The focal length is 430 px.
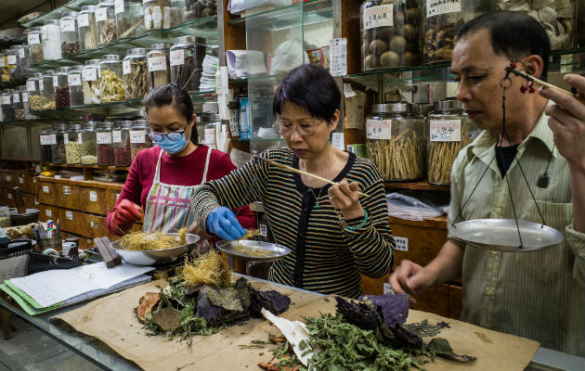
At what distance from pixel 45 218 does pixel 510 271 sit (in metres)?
5.47

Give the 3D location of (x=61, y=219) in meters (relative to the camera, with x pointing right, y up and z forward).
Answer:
(-2.70, -0.40, 5.04)

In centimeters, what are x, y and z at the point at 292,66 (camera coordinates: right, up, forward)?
(0, 82, 296)

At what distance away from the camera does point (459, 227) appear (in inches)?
49.8

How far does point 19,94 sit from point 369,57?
5322 mm

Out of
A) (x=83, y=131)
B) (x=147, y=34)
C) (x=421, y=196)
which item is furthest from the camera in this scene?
(x=83, y=131)

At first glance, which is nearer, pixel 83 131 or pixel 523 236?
pixel 523 236

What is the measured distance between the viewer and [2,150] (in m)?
6.71

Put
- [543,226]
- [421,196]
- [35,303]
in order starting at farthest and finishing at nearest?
[421,196] > [35,303] > [543,226]

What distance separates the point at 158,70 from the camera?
145 inches

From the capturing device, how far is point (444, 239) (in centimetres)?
227

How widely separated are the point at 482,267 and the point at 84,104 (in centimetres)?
444

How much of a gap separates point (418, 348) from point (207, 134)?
2.61 metres

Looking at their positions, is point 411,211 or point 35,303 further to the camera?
point 411,211

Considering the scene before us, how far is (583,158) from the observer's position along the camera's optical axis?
105cm

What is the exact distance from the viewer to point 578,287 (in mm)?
1316

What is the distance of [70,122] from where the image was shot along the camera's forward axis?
535 cm

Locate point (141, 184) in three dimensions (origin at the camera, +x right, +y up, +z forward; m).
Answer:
(-0.90, 0.01, 2.56)

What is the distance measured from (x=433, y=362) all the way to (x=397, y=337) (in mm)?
103

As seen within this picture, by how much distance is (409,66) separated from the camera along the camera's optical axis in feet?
7.79

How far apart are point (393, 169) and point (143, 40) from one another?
2.98 m

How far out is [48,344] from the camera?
2.94 metres
